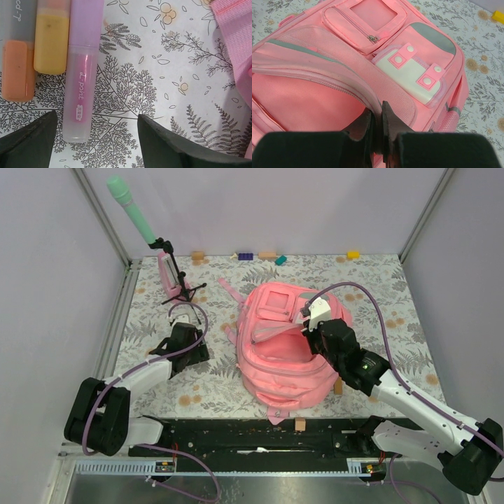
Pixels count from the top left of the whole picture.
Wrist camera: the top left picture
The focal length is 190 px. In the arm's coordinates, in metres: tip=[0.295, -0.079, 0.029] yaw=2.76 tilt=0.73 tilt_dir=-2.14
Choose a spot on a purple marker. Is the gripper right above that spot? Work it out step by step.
Purple marker: pixel (83, 65)
Spot straight below the gripper: (93, 115)
Offset right in the image: about -0.009 m
Offset up in the image: about 0.041 m
Image right, in the arm's axes = (cos(yaw), sin(yaw)) = (cos(2.76), sin(2.76)) = (-0.928, 0.372)
Image up, in the arm's axes = (-sin(yaw), cos(yaw)) = (-0.372, -0.928)
Move = offset right * image right + offset up * image up = -0.009 * (-0.928, 0.372) + 0.041 * (-0.372, -0.928) = (-0.007, -0.041) m
New position = tip + move = (0.295, -0.079) + (-0.007, -0.041) = (0.288, -0.120) m
Distance to move = sqrt((-0.007)^2 + (-0.041)^2) = 0.042 m
Lined up (within 0.02 m)? 0.042 >= 0.02, so no
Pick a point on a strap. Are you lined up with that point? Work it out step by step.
Strap: pixel (240, 34)
Spot straight below the gripper: (93, 115)
Offset right in the image: about 0.121 m
Offset up in the image: about 0.067 m
Image right, in the arm's axes = (cos(yaw), sin(yaw)) = (cos(2.76), sin(2.76)) = (-0.928, 0.372)
Image up, in the arm's axes = (-sin(yaw), cos(yaw)) = (-0.372, -0.928)
Move = offset right * image right + offset up * image up = 0.121 * (-0.928, 0.372) + 0.067 * (-0.372, -0.928) = (-0.137, -0.017) m
New position = tip + move = (0.295, -0.079) + (-0.137, -0.017) = (0.158, -0.096) m
Distance to move = sqrt((-0.137)^2 + (-0.017)^2) = 0.138 m
Lined up (within 0.02 m)? 0.138 >= 0.02, so no
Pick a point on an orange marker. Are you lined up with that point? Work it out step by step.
Orange marker: pixel (17, 70)
Spot straight below the gripper: (93, 115)
Offset right in the image: about -0.056 m
Offset up in the image: about 0.038 m
Image right, in the arm's axes = (cos(yaw), sin(yaw)) = (cos(2.76), sin(2.76)) = (-0.928, 0.372)
Image up, in the arm's axes = (-sin(yaw), cos(yaw)) = (-0.372, -0.928)
Move = offset right * image right + offset up * image up = -0.056 * (-0.928, 0.372) + 0.038 * (-0.372, -0.928) = (0.038, -0.056) m
New position = tip + move = (0.295, -0.079) + (0.038, -0.056) = (0.333, -0.135) m
Distance to move = sqrt(0.038^2 + (-0.056)^2) = 0.068 m
Lined up (within 0.02 m)? 0.068 >= 0.02, so no
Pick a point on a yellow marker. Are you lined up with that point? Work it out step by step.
Yellow marker: pixel (51, 43)
Spot straight below the gripper: (93, 115)
Offset right in the image: about -0.032 m
Offset up in the image: about 0.056 m
Image right, in the arm's axes = (cos(yaw), sin(yaw)) = (cos(2.76), sin(2.76)) = (-0.928, 0.372)
Image up, in the arm's axes = (-sin(yaw), cos(yaw)) = (-0.372, -0.928)
Move = offset right * image right + offset up * image up = -0.032 * (-0.928, 0.372) + 0.056 * (-0.372, -0.928) = (0.009, -0.064) m
New position = tip + move = (0.295, -0.079) + (0.009, -0.064) = (0.304, -0.143) m
Distance to move = sqrt(0.009^2 + (-0.064)^2) = 0.065 m
Lined up (within 0.02 m)? 0.065 >= 0.02, so no
